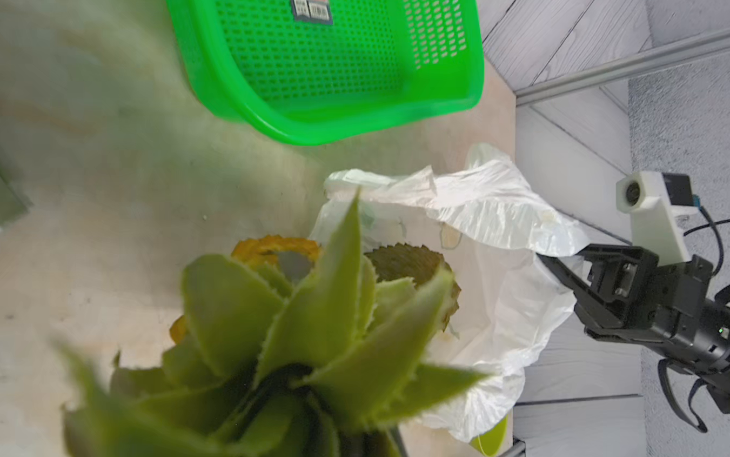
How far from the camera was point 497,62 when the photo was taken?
0.774m

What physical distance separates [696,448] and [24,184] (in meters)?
0.958

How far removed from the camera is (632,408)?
27.40 inches

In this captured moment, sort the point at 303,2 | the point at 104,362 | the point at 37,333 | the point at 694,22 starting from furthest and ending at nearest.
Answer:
the point at 694,22 > the point at 303,2 > the point at 104,362 > the point at 37,333

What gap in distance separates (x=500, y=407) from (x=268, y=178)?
250 millimetres

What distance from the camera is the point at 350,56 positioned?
0.404 meters

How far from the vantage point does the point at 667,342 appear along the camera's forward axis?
0.263 metres

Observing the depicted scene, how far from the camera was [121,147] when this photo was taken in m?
0.235

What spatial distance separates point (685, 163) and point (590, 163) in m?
0.150

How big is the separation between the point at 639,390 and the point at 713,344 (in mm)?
524

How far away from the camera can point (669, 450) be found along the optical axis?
2.199 feet

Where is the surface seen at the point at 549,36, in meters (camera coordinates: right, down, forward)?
(0.352, -0.345, 0.696)

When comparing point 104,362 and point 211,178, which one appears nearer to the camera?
point 104,362

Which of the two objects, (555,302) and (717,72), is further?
(717,72)

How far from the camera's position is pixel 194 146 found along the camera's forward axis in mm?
273

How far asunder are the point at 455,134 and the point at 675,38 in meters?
0.462

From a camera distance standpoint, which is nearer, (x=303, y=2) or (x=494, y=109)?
(x=303, y=2)

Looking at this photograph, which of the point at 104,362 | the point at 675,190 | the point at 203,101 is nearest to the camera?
the point at 104,362

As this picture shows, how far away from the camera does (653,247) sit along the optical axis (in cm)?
30.7

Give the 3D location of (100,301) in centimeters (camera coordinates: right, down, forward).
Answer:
(-16.7, 4.3, 22.6)

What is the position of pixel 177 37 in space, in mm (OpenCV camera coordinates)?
(-137, -130, 257)

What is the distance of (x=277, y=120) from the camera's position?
8.69 inches

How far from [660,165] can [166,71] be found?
0.849 m
